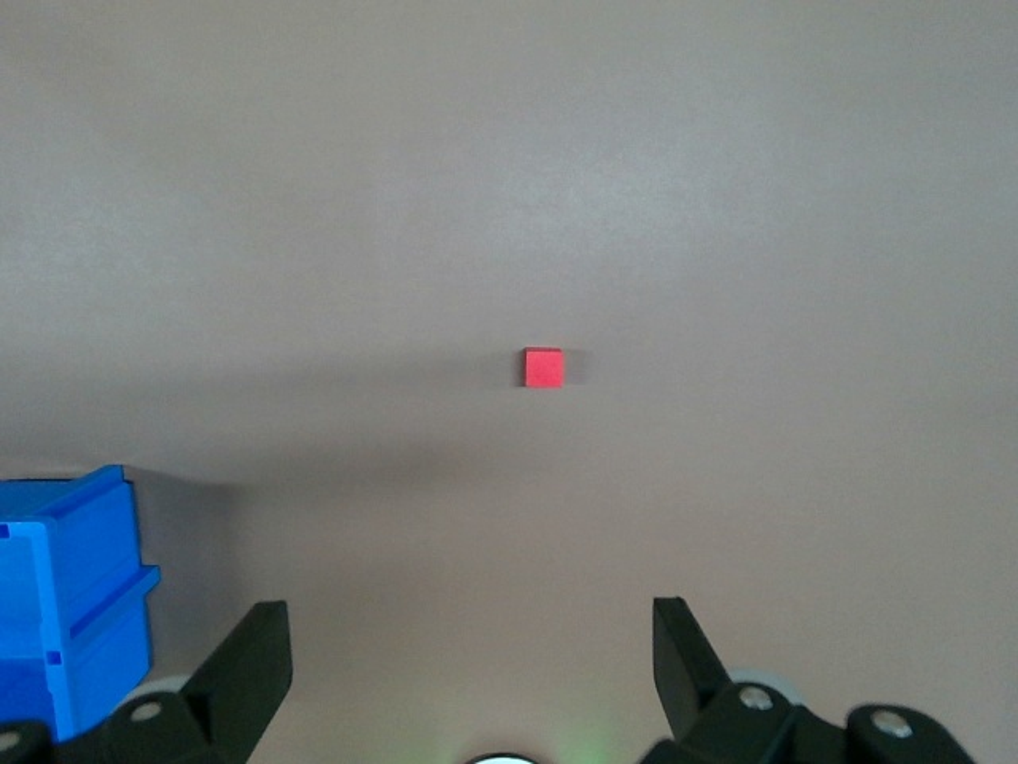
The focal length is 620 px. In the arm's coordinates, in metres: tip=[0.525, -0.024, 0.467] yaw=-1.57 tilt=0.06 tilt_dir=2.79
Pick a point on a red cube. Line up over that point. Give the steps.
Red cube: at (543, 362)
Spot straight below the gripper: (507, 363)
Offset right in the picture: about 0.036 m
Offset up in the picture: about 0.005 m
Picture right, in the arm's axes = (cos(yaw), sin(yaw)) = (cos(-1.57), sin(-1.57)) = (0.001, -1.000)
Picture up, in the arm's axes = (-sin(yaw), cos(yaw)) = (1.000, 0.001)
Move = offset right * picture right + offset up * picture up = 0.036 * (0.001, -1.000) + 0.005 * (1.000, 0.001) = (0.005, -0.036) m
Target = tip + move = (0.525, -0.024) + (0.005, -0.036) = (0.530, -0.060) m
Distance to move = sqrt(0.005^2 + (-0.036)^2) = 0.036 m
Lined up already (within 0.02 m)? 0.036 >= 0.02, so no
